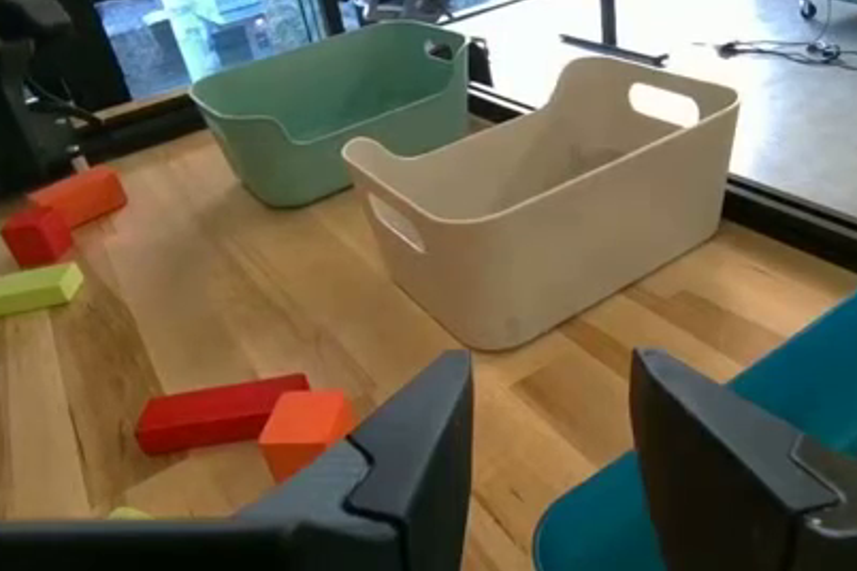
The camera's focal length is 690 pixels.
Input: Numbering them 1 and 2 from the left in this photo, which gets number 1, the orange block at x=312, y=422 or the yellow-green block at x=37, y=288? Answer in JSON.
Output: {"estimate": "the yellow-green block"}
Input: If this were one lens of a stereo pair, which would show the smaller disparity between left and right images: the yellow-green block at x=37, y=288 or the orange block at x=312, y=422? Answer in JSON.
Output: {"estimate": "the yellow-green block"}
Input: If you push the yellow-green block at x=37, y=288 sideways from its right side, as seen from the camera, does it move toward the gripper or away from the gripper? Answer in JSON.
Output: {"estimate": "away from the gripper"}
Input: The red block at x=212, y=416 lands on which side, right or left, if the image is flipped side-to-side? Answer in JSON.
Output: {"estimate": "right"}
Input: Suppose a camera move to centre the red block at x=212, y=416 is too small. Which side of centre will the red block at x=212, y=416 still be on, right or left? Answer in JSON.
Output: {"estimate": "left"}
Input: With y measured upward from the image's bottom edge, is the y of the orange block at x=312, y=422 less than the y of the yellow-green block at x=37, y=288? Answer in JSON.
Output: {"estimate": "yes"}
